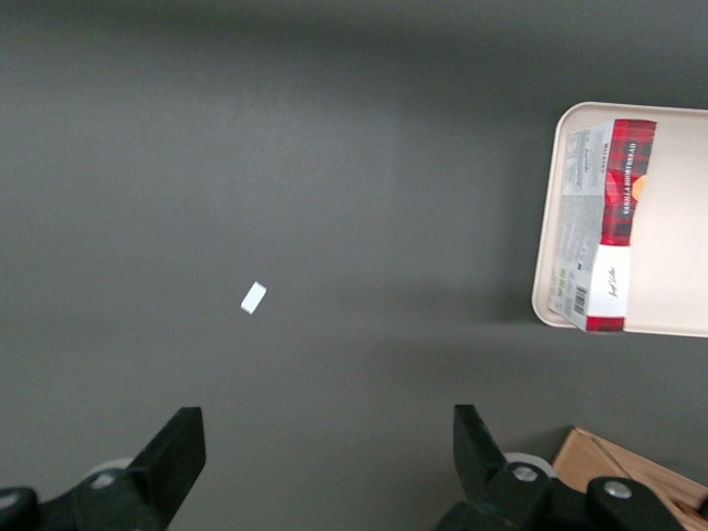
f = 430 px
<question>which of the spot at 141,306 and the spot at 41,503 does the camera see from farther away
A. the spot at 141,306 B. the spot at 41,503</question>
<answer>A</answer>
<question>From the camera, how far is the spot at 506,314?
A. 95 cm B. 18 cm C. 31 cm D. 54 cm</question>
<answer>D</answer>
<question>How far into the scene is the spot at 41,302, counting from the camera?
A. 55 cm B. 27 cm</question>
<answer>A</answer>
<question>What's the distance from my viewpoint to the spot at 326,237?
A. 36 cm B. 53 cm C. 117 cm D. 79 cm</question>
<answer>B</answer>
